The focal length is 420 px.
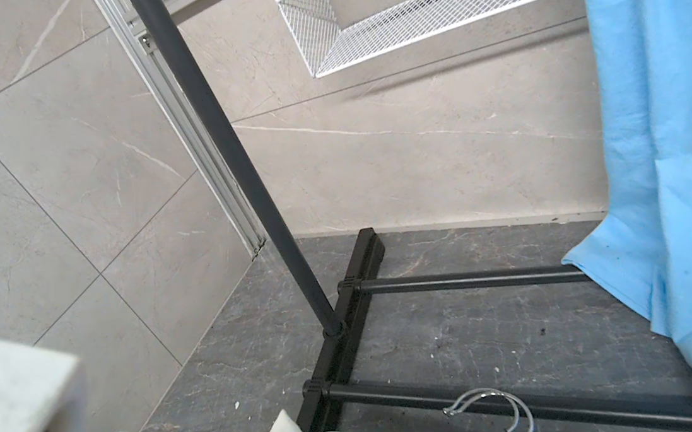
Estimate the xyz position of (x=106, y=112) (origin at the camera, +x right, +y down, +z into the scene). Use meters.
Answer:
(-0.374, -0.148, 0.643)

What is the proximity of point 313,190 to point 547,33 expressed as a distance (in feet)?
1.340

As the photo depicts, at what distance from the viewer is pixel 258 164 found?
0.771 m

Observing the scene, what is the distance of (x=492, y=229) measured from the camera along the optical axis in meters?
0.620

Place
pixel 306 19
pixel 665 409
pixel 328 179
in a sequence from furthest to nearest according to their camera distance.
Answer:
pixel 328 179
pixel 306 19
pixel 665 409

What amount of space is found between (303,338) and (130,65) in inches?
19.58

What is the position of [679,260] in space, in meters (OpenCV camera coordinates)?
(0.282, 0.037, 0.384)

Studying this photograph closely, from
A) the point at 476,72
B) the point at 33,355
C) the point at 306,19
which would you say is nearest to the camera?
the point at 33,355

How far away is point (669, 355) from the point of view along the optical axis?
0.405 m

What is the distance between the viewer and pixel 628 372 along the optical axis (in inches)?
15.94

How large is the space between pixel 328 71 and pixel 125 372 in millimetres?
521

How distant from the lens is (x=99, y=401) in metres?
0.587

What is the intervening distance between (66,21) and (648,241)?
775 millimetres

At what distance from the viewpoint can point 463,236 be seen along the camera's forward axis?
63.3 cm

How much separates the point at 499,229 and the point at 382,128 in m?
0.213

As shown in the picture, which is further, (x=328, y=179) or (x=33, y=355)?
(x=328, y=179)

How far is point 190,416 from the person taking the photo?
56.0 cm

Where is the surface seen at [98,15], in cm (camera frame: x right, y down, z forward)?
(-38.1, -28.3, 64.6)

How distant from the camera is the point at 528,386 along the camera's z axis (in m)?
0.427

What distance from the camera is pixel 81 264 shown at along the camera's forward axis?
1.925ft

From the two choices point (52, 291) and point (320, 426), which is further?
point (52, 291)

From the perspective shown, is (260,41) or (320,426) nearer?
(320,426)

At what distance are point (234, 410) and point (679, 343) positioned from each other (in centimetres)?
48.7
